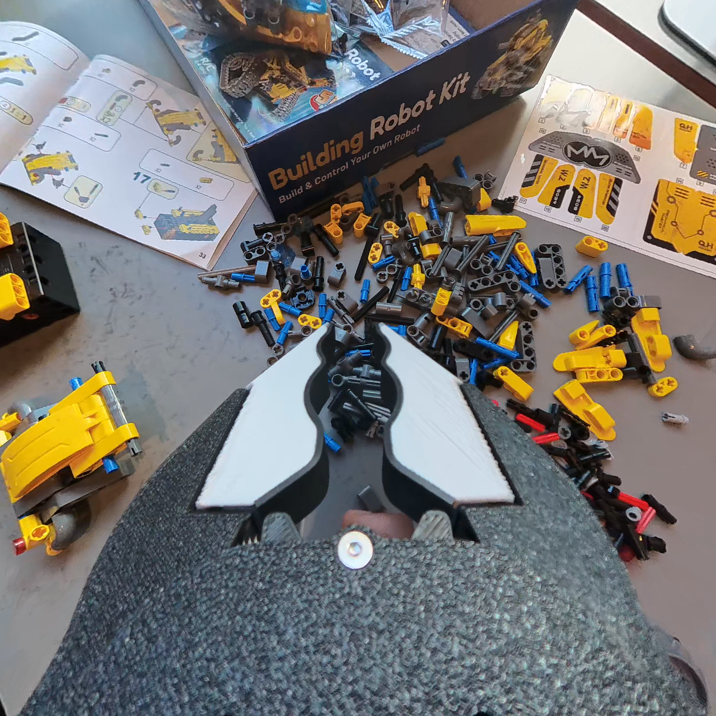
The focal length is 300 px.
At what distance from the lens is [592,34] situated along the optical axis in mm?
248

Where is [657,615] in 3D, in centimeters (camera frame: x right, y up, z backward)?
(15.2, -13.1, -15.3)

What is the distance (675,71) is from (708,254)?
0.162 m

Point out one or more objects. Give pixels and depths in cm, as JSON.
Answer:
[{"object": "open dark-blue kit box", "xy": [368, 128], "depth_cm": 18.0}, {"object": "open instruction booklet", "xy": [116, 147], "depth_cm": 22.1}, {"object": "sticker sheet", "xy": [619, 174], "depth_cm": 21.5}, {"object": "grey table", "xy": [155, 310], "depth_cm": 19.9}, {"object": "partly built yellow model", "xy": [66, 445], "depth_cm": 14.7}]

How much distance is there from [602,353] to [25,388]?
1.168 ft

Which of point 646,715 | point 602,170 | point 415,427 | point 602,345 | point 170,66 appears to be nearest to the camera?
point 646,715

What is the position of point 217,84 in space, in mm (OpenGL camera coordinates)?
(-107, 208, -228)

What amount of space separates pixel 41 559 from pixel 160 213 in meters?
0.222

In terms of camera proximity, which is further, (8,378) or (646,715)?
(8,378)

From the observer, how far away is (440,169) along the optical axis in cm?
22.0

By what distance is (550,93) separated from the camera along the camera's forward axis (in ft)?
0.767

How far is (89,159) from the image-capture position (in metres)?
0.217

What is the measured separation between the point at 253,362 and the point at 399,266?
4.45 inches

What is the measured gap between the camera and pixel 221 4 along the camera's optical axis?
20.4 centimetres

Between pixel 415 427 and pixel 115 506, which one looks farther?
pixel 115 506

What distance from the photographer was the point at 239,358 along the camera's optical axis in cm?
19.0

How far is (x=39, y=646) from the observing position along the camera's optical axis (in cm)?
15.5

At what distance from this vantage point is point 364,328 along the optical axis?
7.56 inches
